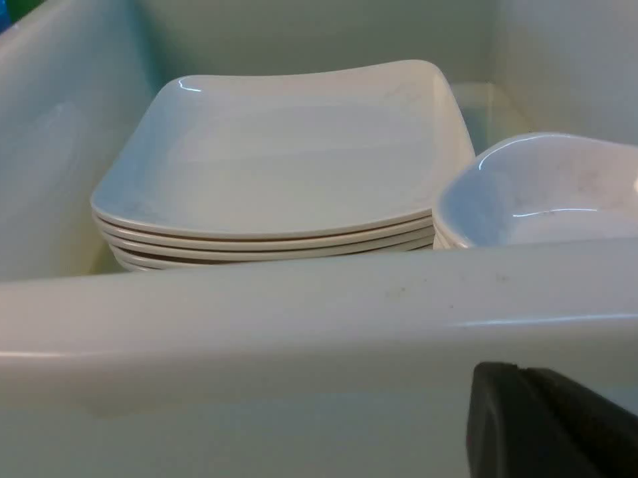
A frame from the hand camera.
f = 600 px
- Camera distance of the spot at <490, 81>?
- 0.587 m from the camera.
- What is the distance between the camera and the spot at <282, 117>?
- I'd say 0.470 m.
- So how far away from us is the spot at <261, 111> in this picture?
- Close to 0.479 m.
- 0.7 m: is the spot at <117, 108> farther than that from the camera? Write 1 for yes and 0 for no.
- 0
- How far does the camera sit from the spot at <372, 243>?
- It's 0.329 m away.
